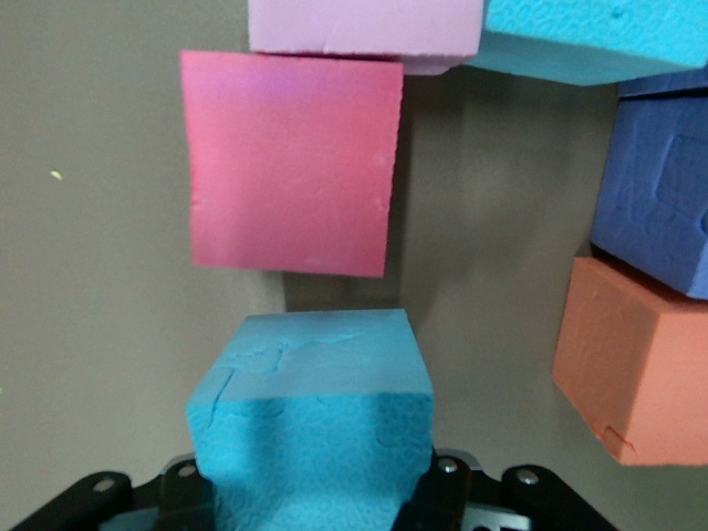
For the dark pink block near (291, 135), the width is 2.2 in.
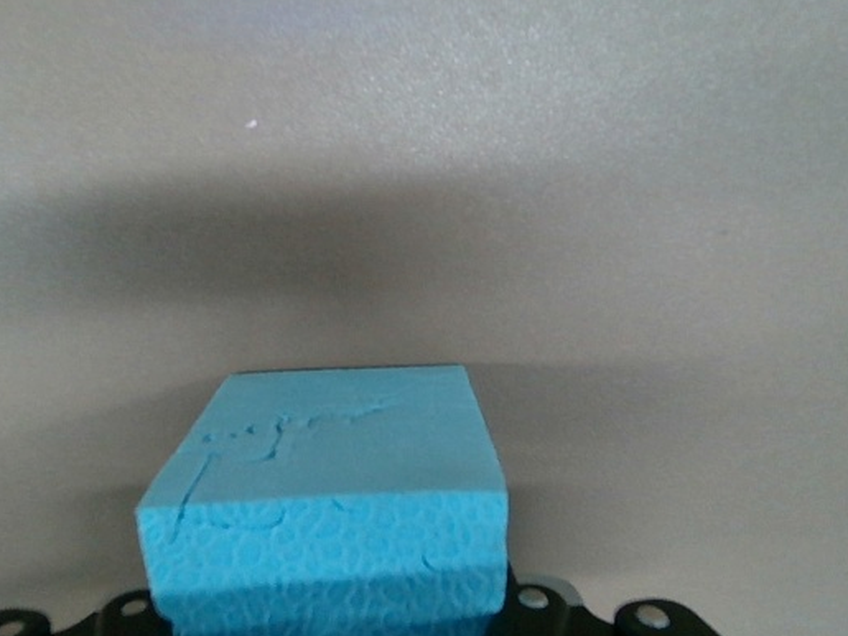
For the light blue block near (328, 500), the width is 2.3 in.
